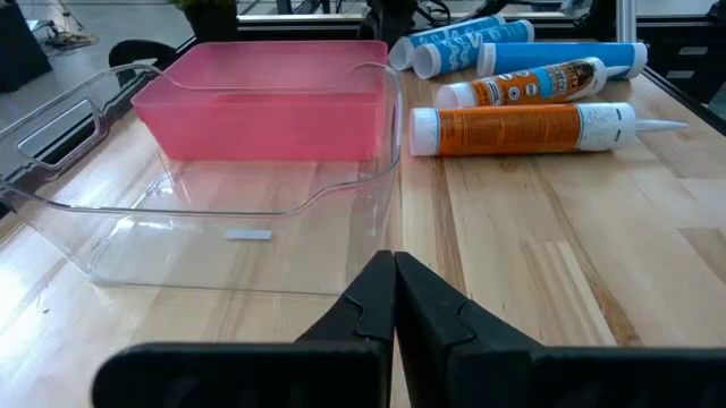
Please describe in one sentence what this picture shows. A black gripper is positioned over a wooden work surface that holds a clear plastic bin, a pink bin, and several blue or orange cartridge tubes with white ends.
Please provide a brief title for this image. Gripper Facing Bins and Tubes
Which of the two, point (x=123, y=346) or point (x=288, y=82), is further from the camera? point (x=288, y=82)
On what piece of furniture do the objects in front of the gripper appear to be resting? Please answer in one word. Table
